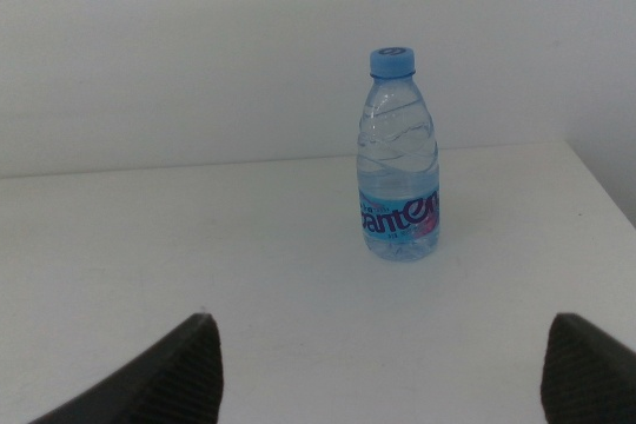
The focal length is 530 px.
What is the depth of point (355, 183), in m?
0.58
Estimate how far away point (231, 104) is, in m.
0.62
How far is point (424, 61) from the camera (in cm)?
59.2
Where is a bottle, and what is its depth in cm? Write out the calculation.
Position in the image: (397, 148)
Edge pixels: (394, 47), (399, 260)
Size in pixels = √((399 − 394)² + (260 − 47)²) = 213 px
Actual size ≈ 16.5 cm
Distance from the camera = focal length × actual size ÷ size in pixels = 530 × 16.5 ÷ 213 = 41.1 cm
